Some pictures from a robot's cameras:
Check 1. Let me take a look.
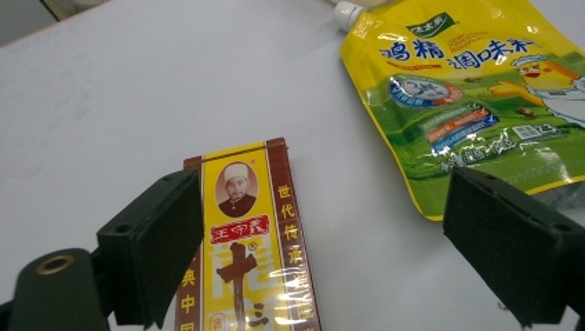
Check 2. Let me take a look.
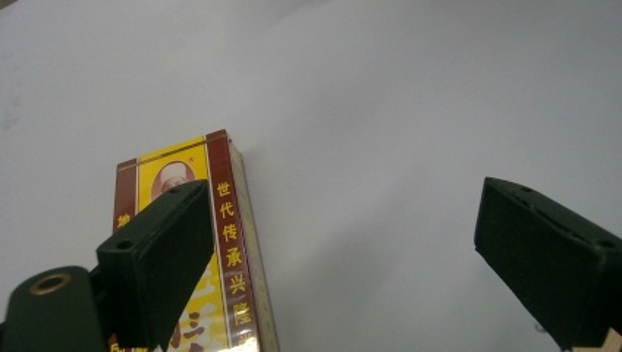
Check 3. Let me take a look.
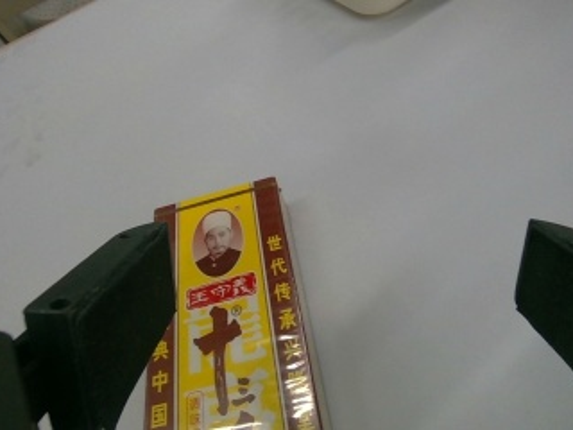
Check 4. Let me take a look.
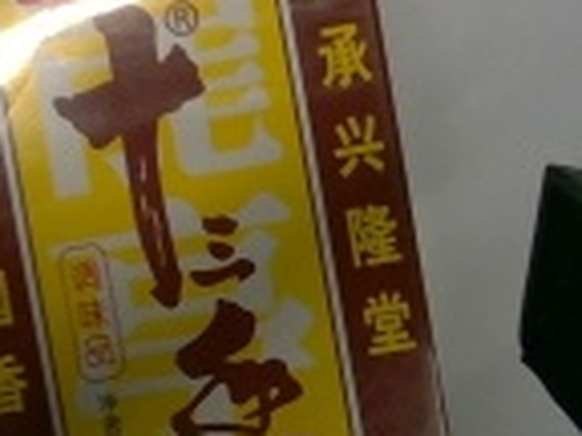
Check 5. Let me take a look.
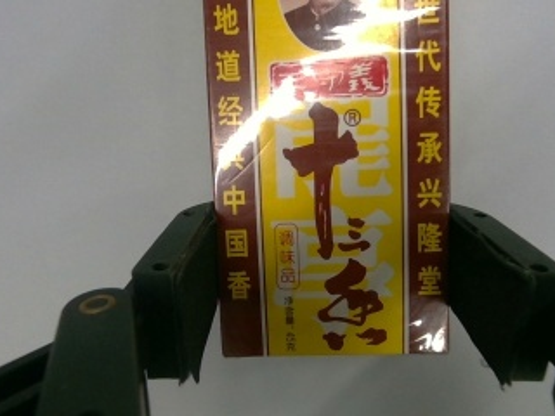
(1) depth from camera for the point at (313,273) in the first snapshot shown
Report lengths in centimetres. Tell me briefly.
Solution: Somewhere near 14.7 centimeters.
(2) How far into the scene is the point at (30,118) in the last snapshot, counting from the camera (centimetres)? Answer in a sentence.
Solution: It's 12.3 centimeters away.
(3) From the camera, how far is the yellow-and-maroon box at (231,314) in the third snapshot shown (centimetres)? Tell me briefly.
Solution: Estimated at 14.5 centimeters.
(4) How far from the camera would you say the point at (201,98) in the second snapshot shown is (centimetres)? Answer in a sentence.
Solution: The point at (201,98) in the second snapshot shown sits about 20.9 centimeters away.
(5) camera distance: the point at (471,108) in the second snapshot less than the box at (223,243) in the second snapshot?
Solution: No
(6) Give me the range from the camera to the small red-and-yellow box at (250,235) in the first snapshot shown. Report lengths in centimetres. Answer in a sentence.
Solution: Its depth is about 13.8 centimeters.
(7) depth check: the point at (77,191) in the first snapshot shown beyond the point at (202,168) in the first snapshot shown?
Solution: Yes
